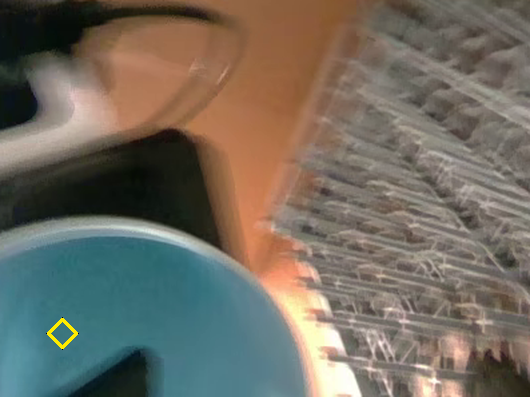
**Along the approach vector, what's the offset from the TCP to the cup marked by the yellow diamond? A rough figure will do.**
About 5 cm

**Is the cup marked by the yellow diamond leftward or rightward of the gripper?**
Left

